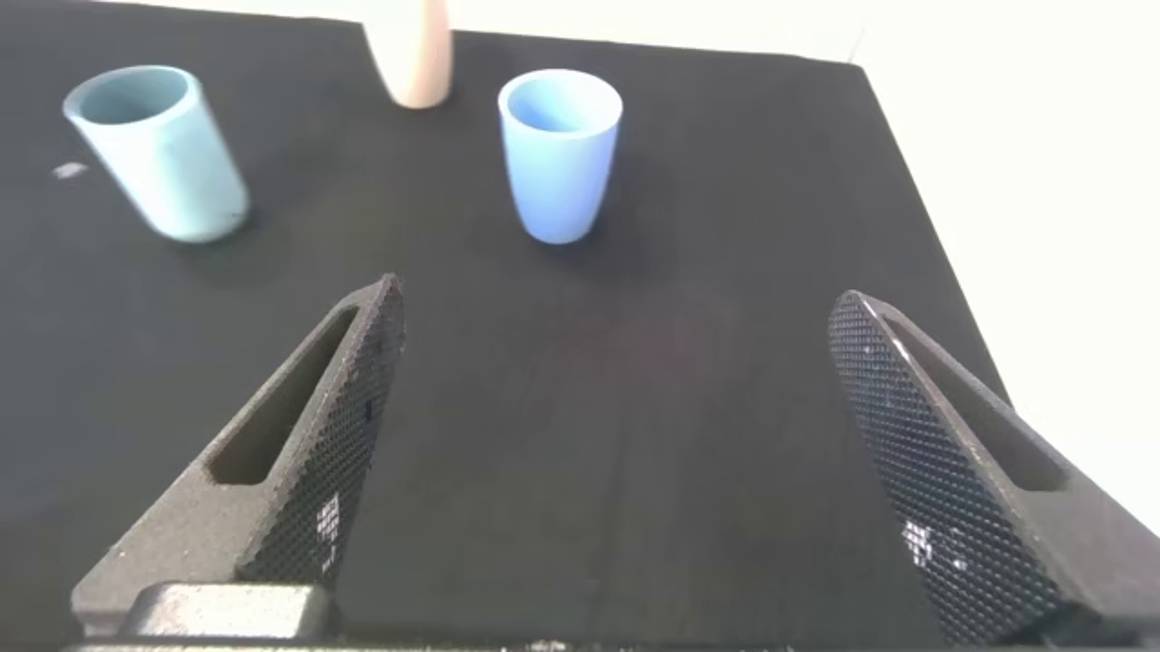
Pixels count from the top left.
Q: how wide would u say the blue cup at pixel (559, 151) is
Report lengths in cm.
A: Roughly 7.2 cm
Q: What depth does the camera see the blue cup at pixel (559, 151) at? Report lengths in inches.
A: Roughly 14.4 in
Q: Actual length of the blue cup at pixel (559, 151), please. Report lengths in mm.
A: Roughly 119 mm
